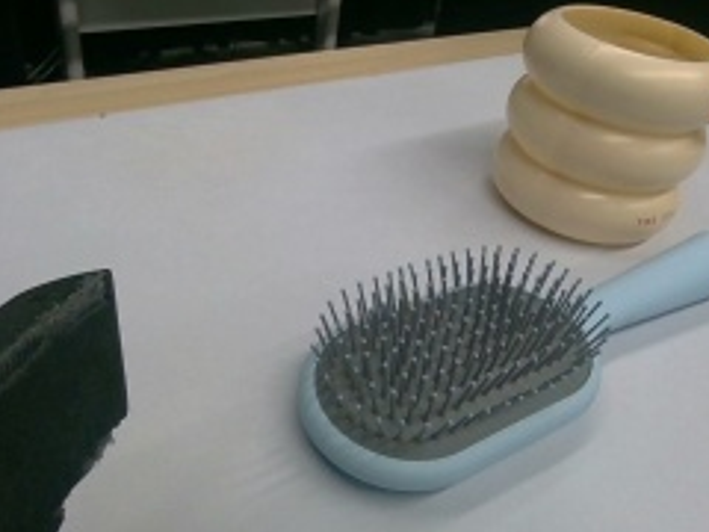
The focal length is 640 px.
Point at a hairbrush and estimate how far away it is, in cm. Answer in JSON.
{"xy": [450, 373], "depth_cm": 20.8}
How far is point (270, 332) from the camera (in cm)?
25.2
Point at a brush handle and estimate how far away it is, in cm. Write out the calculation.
Pixel: (689, 273)
Endpoints: (659, 256), (684, 306)
Apparent span = √((684 - 659)² + (306 - 256)²) = 56 px
Real span ≈ 2.5 cm
Depth = focal length × real span / apparent span = 640 × 2.5 / 56 = 28.6 cm
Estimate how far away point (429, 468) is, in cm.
19.8
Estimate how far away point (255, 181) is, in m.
0.34
